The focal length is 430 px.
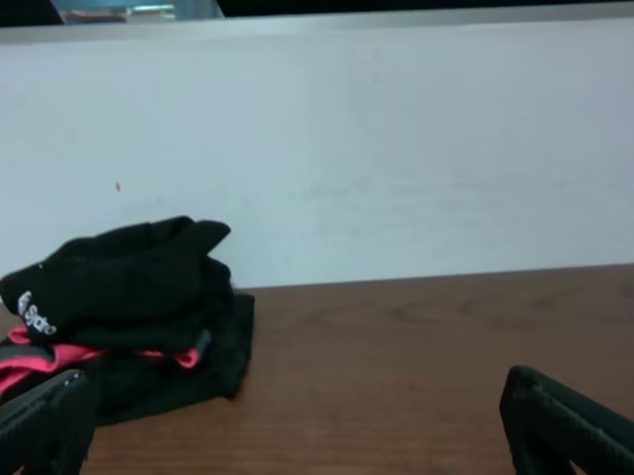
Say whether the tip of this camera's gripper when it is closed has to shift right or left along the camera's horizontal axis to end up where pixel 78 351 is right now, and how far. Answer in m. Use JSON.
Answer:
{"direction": "left", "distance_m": 0.206}

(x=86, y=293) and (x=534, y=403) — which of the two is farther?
(x=86, y=293)

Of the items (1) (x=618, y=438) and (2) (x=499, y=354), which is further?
(2) (x=499, y=354)

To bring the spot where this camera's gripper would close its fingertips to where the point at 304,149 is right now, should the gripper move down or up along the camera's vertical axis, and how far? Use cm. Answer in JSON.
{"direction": "up", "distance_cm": 15.5}

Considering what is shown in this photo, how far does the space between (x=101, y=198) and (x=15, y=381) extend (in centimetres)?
29.3

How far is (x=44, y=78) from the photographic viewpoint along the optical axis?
0.525 m

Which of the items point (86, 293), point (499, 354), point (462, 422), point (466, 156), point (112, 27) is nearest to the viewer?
point (86, 293)

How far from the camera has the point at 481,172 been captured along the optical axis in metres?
0.631

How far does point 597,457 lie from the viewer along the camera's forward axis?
0.230 feet

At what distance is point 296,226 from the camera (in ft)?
2.059

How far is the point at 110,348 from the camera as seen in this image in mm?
374

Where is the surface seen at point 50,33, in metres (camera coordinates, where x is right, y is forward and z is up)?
(-0.338, 0.520, 0.260)

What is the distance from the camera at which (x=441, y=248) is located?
66.4 centimetres

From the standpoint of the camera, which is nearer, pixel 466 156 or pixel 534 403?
pixel 534 403

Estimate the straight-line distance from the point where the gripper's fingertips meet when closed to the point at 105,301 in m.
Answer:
0.323

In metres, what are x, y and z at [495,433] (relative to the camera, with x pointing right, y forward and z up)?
(0.156, 0.383, -0.172)

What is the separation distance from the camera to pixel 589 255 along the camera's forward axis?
69.7 centimetres

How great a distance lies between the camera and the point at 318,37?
0.549 m

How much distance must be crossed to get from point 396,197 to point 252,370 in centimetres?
32.0

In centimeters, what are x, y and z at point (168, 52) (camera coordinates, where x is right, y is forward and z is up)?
(-18.9, 53.3, 23.6)

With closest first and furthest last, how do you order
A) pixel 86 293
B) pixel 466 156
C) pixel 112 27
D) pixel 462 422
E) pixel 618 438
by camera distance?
pixel 618 438
pixel 86 293
pixel 462 422
pixel 112 27
pixel 466 156

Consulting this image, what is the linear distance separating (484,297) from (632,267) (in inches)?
10.88

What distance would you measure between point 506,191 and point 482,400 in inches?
13.30

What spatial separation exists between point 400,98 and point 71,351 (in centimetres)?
49.0

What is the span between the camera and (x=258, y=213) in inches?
24.19

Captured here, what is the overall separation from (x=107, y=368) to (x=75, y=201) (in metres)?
0.302

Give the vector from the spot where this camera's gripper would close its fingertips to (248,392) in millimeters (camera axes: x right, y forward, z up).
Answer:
(-62, 336, -124)
